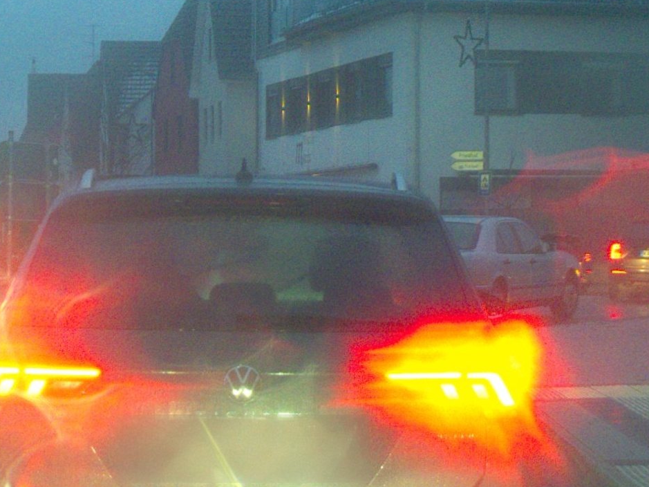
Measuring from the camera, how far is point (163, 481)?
6457 mm

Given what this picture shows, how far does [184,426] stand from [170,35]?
1095 mm

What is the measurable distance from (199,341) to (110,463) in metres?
0.41

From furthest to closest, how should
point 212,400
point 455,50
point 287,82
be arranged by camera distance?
point 287,82
point 455,50
point 212,400

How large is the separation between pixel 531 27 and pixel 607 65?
8.25ft

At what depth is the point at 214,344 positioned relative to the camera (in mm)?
6476

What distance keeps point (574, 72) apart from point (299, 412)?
191ft

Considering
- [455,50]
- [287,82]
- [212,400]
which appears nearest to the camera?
[212,400]

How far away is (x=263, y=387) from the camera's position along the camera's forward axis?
6495 mm

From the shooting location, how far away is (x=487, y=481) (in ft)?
21.4

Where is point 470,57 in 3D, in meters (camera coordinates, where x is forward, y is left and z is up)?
(63.40, -3.88, 4.92)

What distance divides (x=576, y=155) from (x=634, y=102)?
245 cm

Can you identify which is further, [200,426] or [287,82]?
[287,82]

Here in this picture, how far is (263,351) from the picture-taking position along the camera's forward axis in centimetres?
649

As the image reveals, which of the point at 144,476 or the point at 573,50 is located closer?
the point at 144,476

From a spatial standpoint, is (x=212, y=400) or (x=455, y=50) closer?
(x=212, y=400)

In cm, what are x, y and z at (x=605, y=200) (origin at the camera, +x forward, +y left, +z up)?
(6459, -758, 116)

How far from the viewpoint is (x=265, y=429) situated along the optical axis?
6.52 m

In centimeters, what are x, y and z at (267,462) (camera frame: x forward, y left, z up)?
(647, 16, -59)

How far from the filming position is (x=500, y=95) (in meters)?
63.9

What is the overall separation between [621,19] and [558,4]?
218 cm

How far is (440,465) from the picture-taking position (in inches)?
255

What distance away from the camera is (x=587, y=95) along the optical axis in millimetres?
64183
